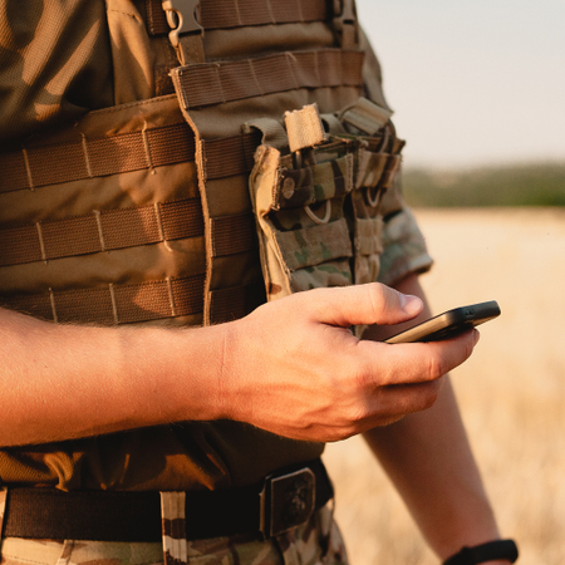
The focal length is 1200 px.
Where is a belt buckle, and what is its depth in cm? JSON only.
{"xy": [286, 501], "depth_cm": 91.4}
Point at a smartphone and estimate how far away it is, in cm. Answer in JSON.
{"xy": [448, 323], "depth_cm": 71.9}
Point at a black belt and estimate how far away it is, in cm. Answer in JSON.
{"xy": [146, 509], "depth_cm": 86.5}
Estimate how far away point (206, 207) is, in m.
0.847
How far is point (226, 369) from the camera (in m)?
0.741
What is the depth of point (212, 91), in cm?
85.0
